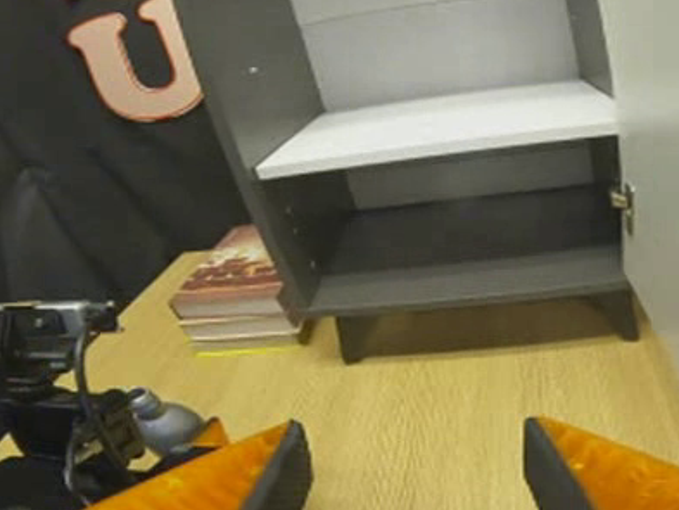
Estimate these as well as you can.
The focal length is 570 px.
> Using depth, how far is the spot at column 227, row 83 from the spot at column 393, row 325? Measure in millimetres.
461 millimetres
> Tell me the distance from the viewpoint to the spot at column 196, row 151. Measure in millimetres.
1195 millimetres
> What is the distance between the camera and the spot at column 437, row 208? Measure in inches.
37.2 inches
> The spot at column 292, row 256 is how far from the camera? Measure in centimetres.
70.7 centimetres
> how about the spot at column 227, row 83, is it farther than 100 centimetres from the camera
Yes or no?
No
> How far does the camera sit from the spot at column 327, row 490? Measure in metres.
0.563 metres
